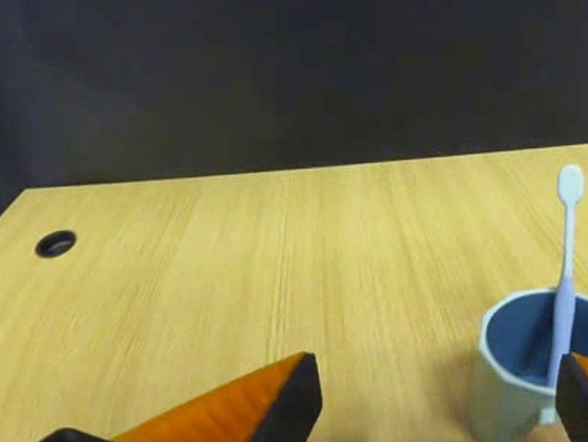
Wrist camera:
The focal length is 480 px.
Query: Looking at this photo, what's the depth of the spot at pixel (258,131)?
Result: 55.5 cm
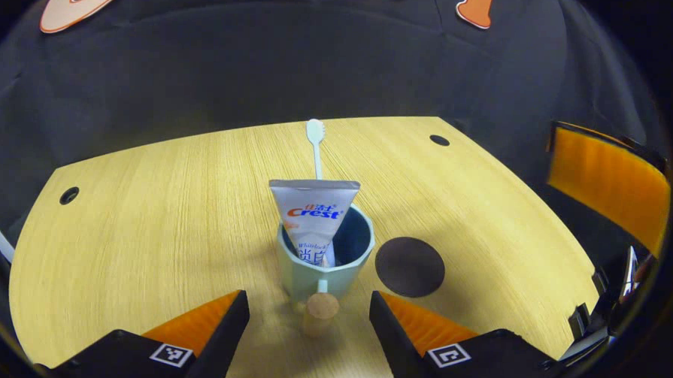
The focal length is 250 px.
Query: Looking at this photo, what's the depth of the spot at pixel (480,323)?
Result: 20.6 cm
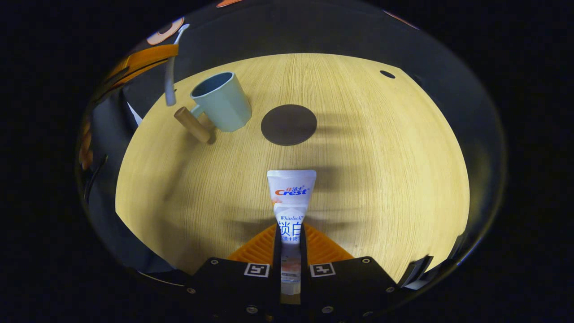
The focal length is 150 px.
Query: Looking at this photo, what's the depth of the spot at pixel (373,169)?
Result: 16.0 cm
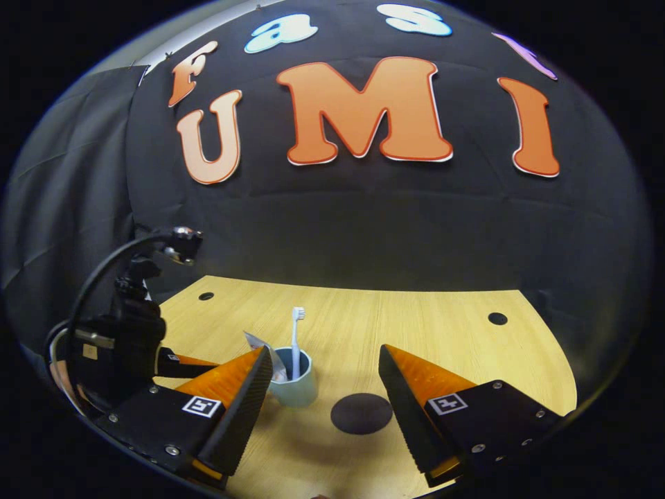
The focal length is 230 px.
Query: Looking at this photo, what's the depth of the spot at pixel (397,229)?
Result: 49.0 cm
